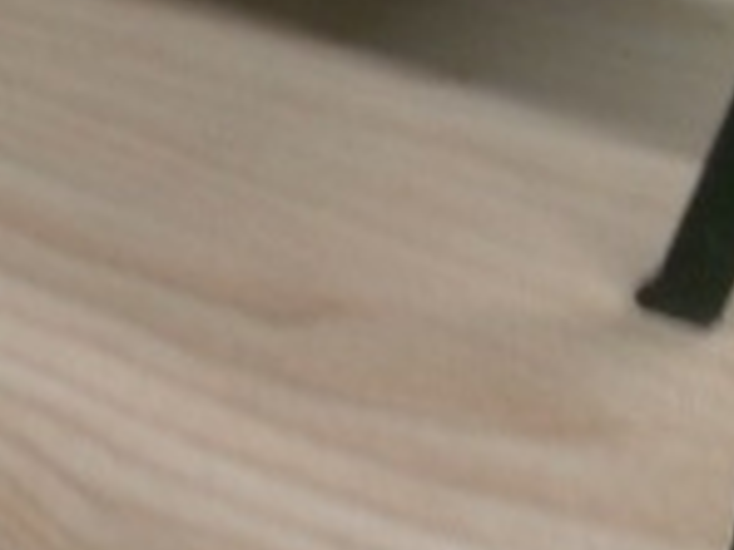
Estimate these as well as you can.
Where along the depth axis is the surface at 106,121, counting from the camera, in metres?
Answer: Around 0.202 metres
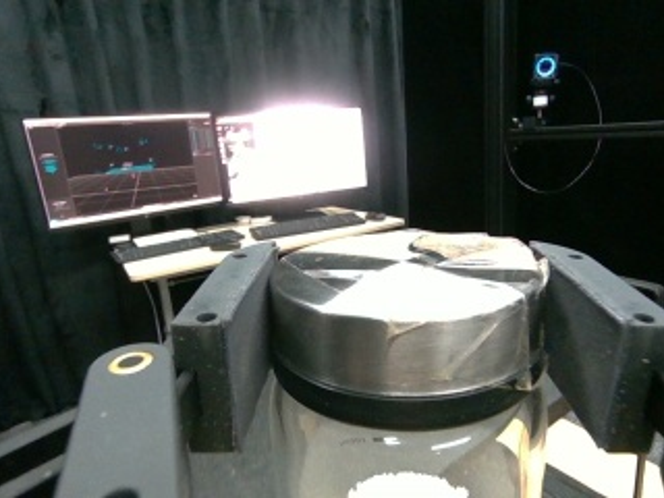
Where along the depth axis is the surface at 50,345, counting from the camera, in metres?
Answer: Around 1.955 metres
